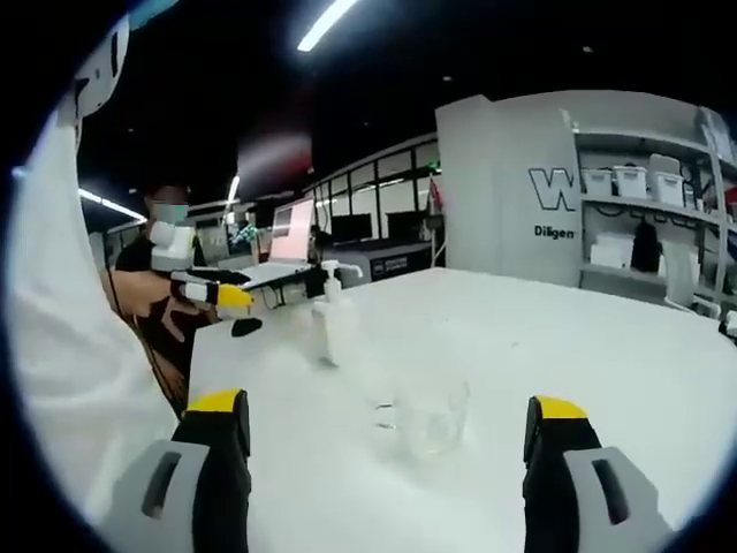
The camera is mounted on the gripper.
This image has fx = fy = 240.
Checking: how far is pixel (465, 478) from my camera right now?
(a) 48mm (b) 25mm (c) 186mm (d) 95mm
(c)
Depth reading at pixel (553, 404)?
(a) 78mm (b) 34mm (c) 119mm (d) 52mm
(a)
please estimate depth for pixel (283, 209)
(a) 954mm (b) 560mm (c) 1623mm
(a)
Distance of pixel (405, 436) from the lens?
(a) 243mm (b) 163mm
(a)
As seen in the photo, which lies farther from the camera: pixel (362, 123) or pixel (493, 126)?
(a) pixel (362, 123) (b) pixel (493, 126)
(a)
